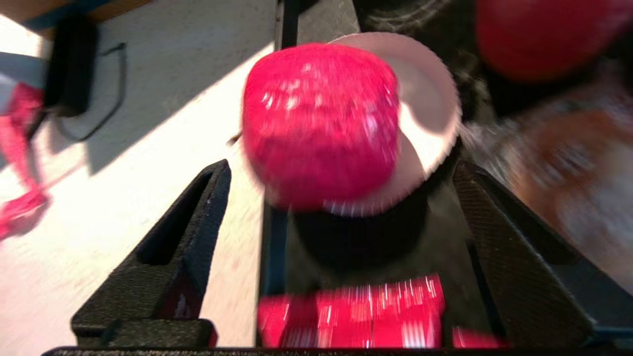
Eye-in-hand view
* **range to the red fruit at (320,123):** 0.13 meters.
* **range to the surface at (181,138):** 0.26 meters.
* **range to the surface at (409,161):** 0.18 meters.
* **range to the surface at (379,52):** 0.20 meters.
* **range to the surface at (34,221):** 0.30 meters.
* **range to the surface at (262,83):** 0.14 meters.
